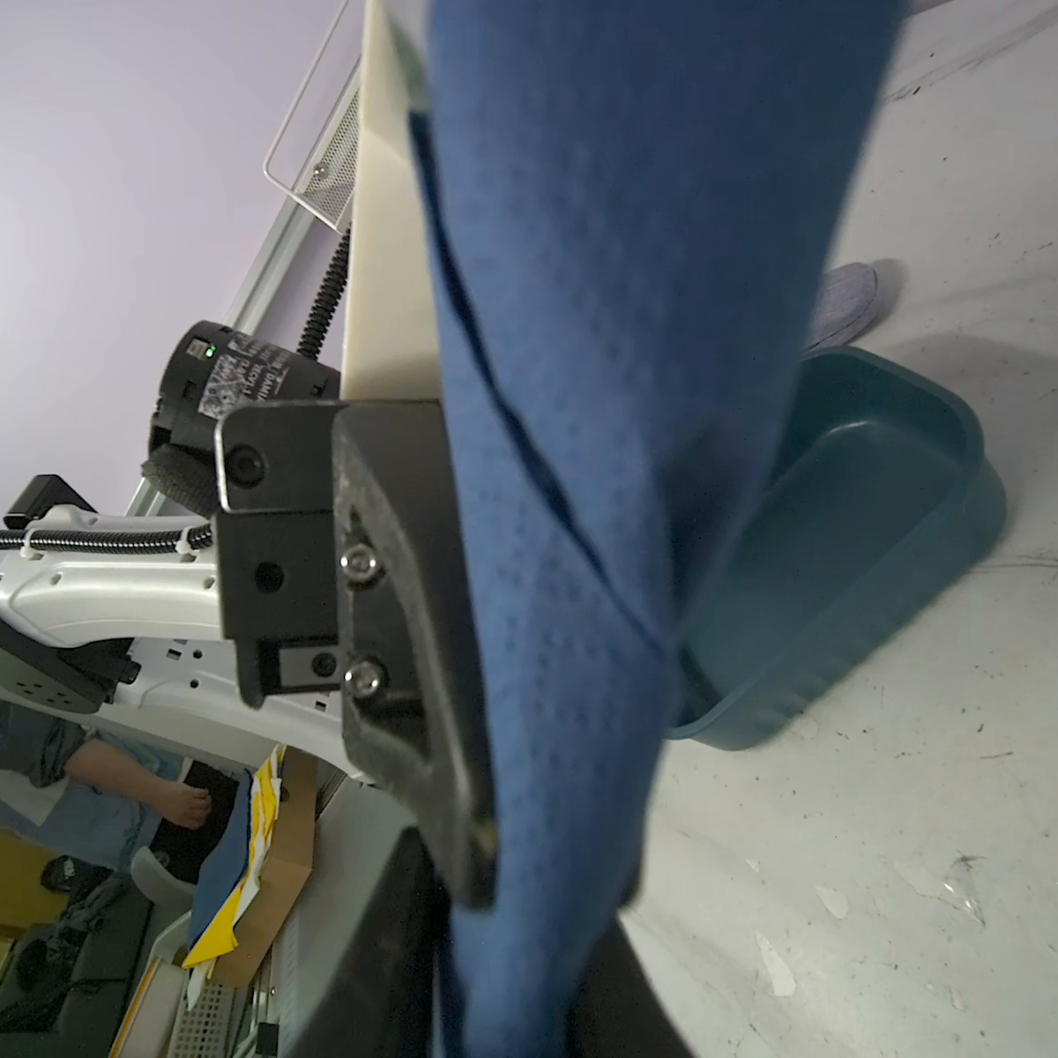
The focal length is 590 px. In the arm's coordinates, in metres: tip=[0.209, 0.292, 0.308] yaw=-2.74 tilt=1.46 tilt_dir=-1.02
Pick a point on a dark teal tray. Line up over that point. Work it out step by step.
Dark teal tray: pixel (878, 519)
Where the gripper would land: right of the image
Gap right in the image ≈ 0.056 m (measured in the arm's xy plane; from this camera angle, the point appears left of the landing spot)
Gap up in the image ≈ 0.246 m
Image right, in the arm's axes = (cos(yaw), sin(yaw)) = (cos(-2.74), sin(-2.74)) = (-0.920, -0.391)
Image up, in the arm's axes = (-sin(yaw), cos(yaw)) = (0.391, -0.920)
Move = gap right × image right + gap up × image up = 0.056 × (-0.920, -0.391) + 0.246 × (0.391, -0.920) = (0.045, -0.248) m
New position = tip + move = (0.209, 0.292) + (0.045, -0.248) = (0.254, 0.044) m
Distance to move = √(0.045² + (-0.248)²) = 0.252 m
Lined up before moving (within 0.02 m)? 0.252 ≥ 0.02, so no
